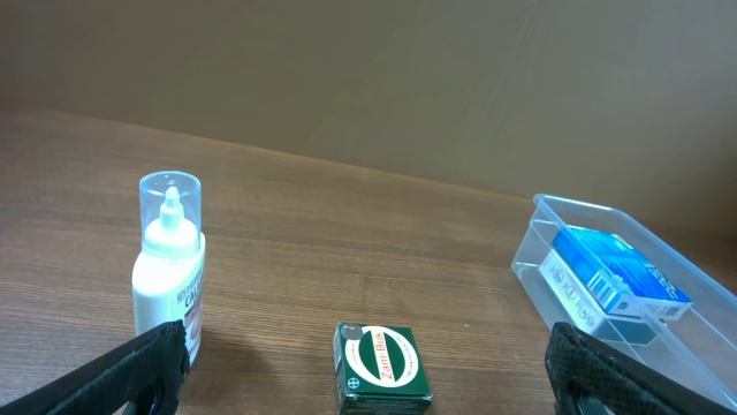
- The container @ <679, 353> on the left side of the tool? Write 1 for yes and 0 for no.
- 0
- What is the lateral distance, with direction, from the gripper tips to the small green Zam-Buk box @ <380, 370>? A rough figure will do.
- 8 mm to the right
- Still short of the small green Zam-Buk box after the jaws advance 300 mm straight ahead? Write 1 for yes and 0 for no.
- 0
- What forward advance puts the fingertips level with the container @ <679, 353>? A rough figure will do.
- about 123 mm
